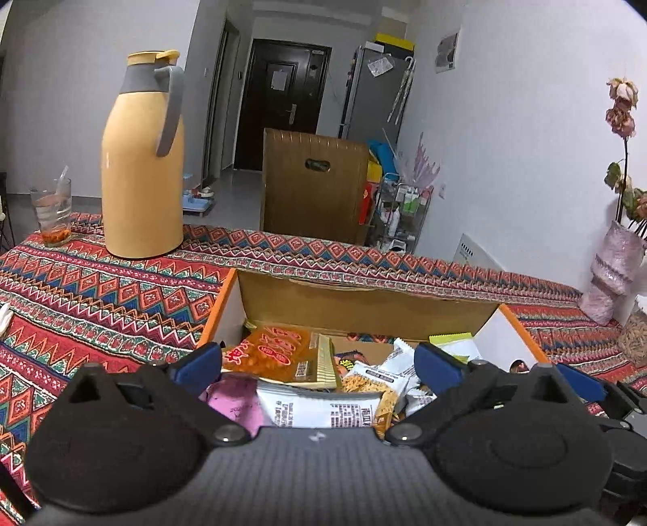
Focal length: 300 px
The z-distance from the camera to the tall yellow thermos at (142, 162) is 341 millimetres.
The z-distance from the camera to the orange packet at (271, 352) is 210 millimetres.
The open cardboard box at (364, 301) is at a depth of 322 millimetres.
The pink packet at (233, 399) has a depth from the camera of 173 millimetres.
Out of the patterned red cloth at (101, 291) and the white printed packet at (320, 411), the one further from the camera is the patterned red cloth.
